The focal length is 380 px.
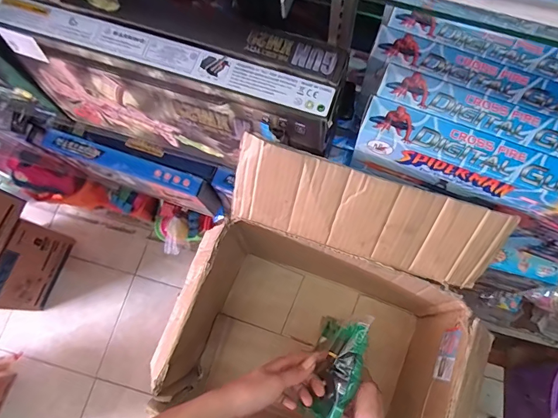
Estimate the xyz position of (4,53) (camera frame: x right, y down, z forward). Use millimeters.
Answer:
(-354, -198, 553)

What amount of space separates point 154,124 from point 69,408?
1217 millimetres

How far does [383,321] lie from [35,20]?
2.466 feet

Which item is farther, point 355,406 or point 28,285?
point 28,285

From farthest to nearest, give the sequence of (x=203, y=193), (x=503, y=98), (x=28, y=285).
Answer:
(x=28, y=285)
(x=203, y=193)
(x=503, y=98)

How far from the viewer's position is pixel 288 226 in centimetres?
58.0

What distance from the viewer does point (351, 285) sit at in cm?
77.7

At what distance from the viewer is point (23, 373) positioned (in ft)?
4.38

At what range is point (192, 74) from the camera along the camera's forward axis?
480mm

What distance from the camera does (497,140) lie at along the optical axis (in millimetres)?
452

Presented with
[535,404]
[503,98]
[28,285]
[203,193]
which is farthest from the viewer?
[28,285]

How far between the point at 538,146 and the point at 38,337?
1621 millimetres

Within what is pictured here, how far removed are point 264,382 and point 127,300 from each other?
111.4 cm

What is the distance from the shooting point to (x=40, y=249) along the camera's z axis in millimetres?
1345

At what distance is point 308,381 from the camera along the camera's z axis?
0.54 meters

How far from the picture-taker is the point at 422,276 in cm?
55.9

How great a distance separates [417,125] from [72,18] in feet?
1.44

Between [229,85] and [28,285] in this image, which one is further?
[28,285]

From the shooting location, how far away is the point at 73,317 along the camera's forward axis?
4.690 ft

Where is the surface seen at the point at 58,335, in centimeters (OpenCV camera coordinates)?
(-79.2, 46.5, 140.5)

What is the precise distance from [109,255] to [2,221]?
581 millimetres

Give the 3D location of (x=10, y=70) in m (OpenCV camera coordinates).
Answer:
(-0.373, -0.189, 0.591)

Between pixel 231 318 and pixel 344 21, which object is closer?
pixel 344 21
